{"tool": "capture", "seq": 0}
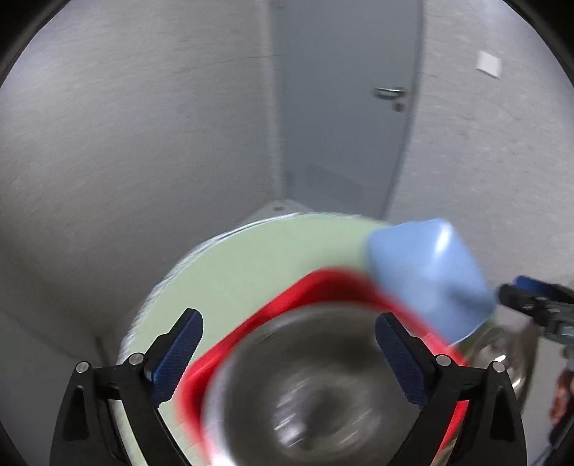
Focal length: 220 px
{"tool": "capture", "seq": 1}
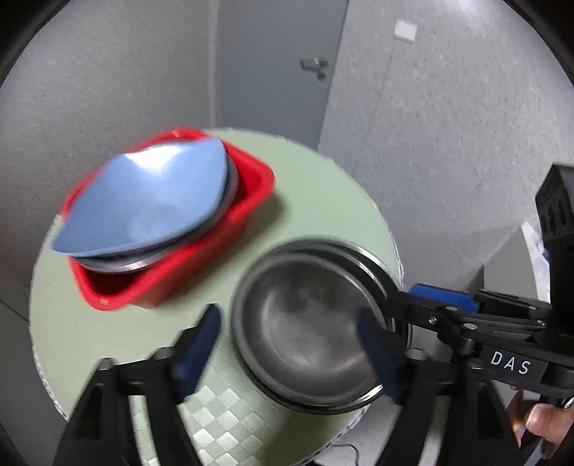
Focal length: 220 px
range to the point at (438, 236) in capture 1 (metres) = 0.94
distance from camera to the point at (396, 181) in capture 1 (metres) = 0.91
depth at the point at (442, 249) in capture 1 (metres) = 0.96
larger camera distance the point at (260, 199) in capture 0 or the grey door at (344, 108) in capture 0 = point at (260, 199) in capture 0
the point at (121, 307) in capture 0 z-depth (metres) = 1.02
